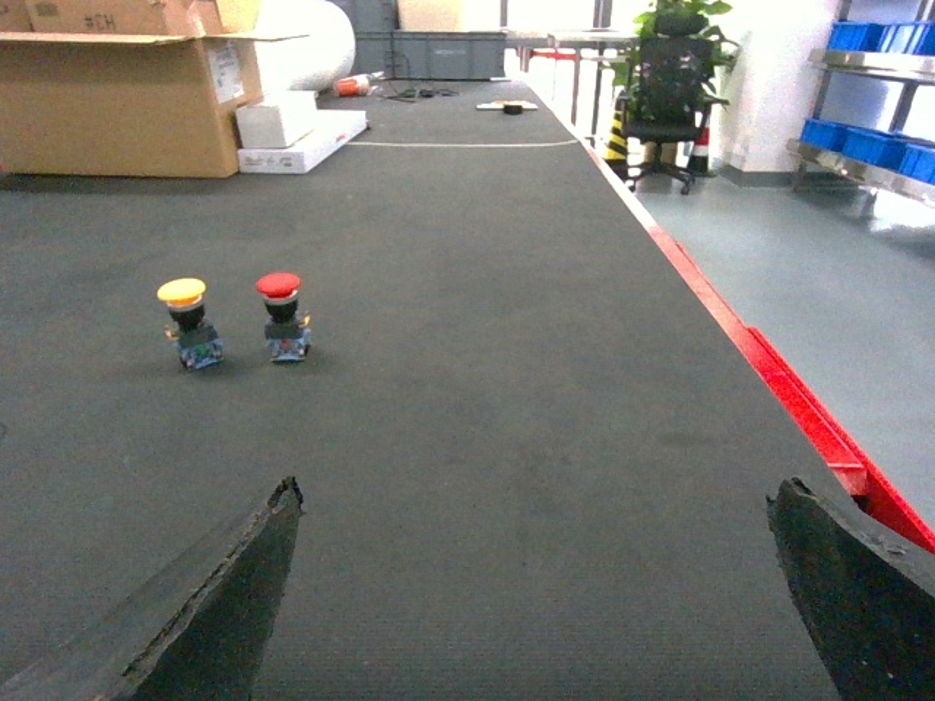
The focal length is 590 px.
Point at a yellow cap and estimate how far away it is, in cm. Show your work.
Position in the image: (183, 292)
Edges: (157, 292), (203, 292)
Apparent size = 203 − 157 = 46 px
True size ≈ 4.1 cm
Distance = focal length × true size ÷ apparent size = 590 × 4.1 ÷ 46 = 52.6 cm
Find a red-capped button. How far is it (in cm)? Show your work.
Position in the image: (278, 285)
Edges: (256, 285), (300, 285)
Apparent size = 300 − 256 = 44 px
True size ≈ 3.9 cm
Distance = focal length × true size ÷ apparent size = 590 × 3.9 ÷ 44 = 52.3 cm
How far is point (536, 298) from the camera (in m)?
0.694
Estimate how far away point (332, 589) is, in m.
0.344
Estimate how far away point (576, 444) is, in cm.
45.6
